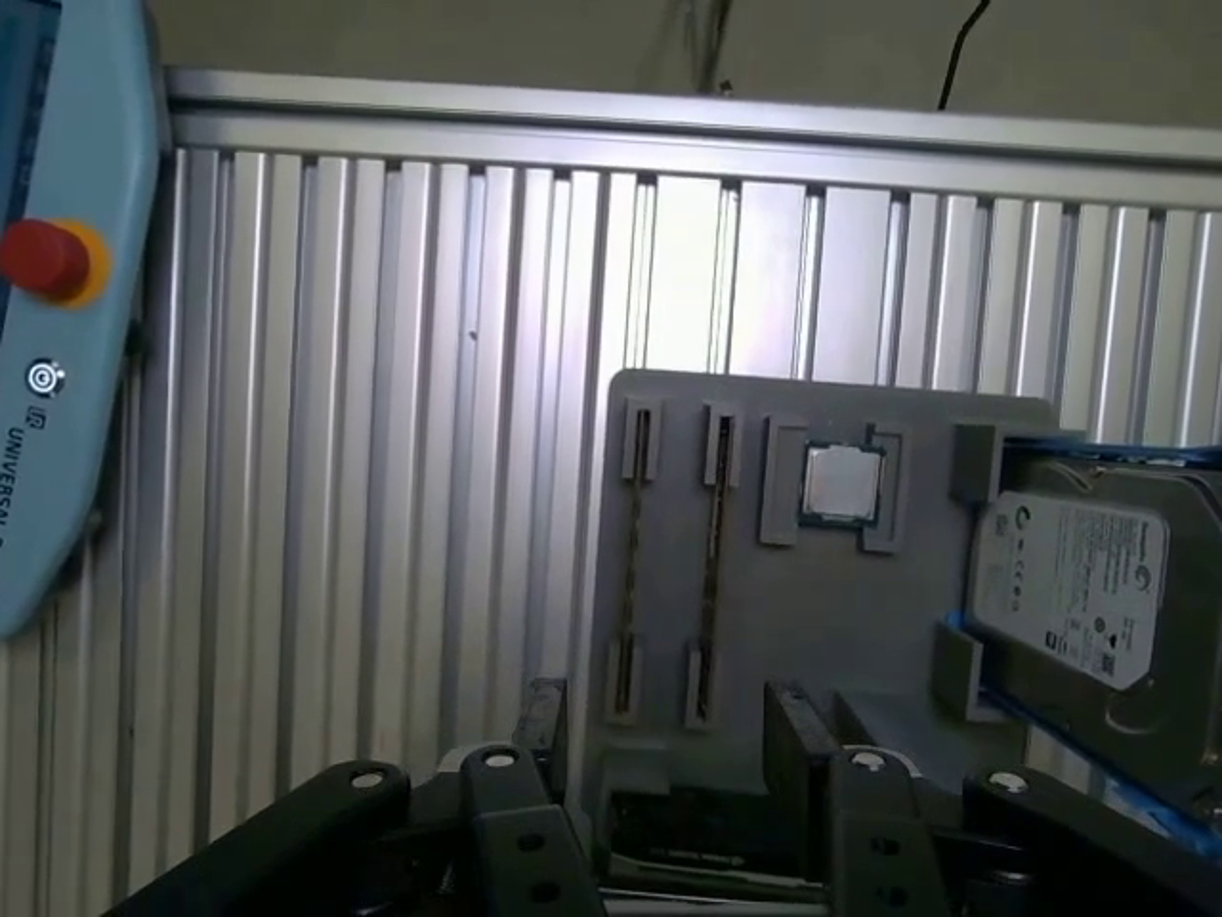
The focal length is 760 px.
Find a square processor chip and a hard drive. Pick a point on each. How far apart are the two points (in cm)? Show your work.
Square processor chip: at (841, 484), depth ≈ 33.6 cm
Hard drive: at (1079, 583), depth ≈ 26.5 cm
Difference in the image plane ≈ 7.2 cm
Depth difference = 33.6 − 26.5 = 7.1 cm
Distance = √(difference in the image plane² + depth difference²) = √(7.2² + 7.1²) = 10.1 cm
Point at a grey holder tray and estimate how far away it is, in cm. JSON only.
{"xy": [821, 633], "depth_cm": 35.1}
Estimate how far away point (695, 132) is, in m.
0.350
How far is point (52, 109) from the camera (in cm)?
31.5
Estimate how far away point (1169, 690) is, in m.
0.222
